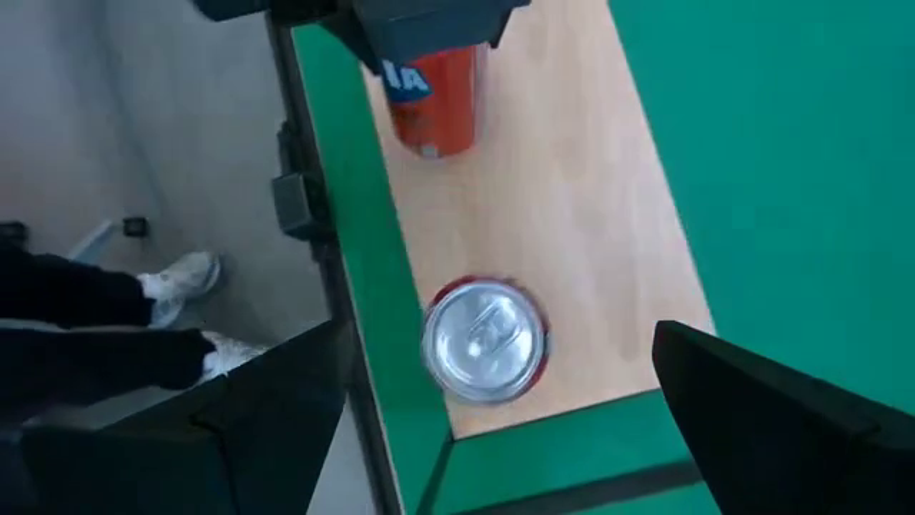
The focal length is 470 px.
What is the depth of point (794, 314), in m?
0.359
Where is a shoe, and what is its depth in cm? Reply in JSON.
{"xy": [189, 278], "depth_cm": 113.4}
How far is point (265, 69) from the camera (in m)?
1.271
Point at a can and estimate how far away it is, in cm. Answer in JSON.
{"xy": [433, 85], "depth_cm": 24.9}
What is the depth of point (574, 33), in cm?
35.1
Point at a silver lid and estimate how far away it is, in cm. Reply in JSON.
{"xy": [483, 338], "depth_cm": 21.9}
